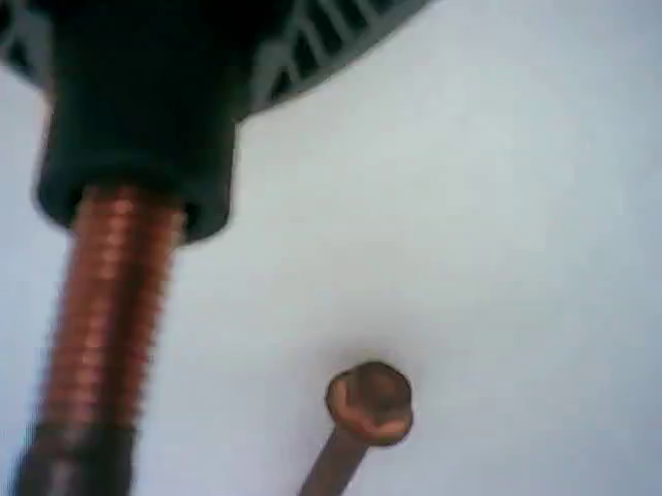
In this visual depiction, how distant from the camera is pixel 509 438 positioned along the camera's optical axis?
189 mm

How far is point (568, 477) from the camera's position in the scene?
188 mm

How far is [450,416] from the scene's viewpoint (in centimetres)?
19.0

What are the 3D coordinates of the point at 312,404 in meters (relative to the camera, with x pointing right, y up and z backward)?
(-0.005, -0.067, -0.192)

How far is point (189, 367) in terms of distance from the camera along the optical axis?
0.629ft

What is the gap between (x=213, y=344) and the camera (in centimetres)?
19.2

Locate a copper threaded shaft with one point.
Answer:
[104, 309]

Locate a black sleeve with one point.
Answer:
(136,113)

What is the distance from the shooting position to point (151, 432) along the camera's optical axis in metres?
0.186

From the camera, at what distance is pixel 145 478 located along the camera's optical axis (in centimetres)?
17.8

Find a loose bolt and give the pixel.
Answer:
(369,402)

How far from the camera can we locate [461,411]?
190 millimetres
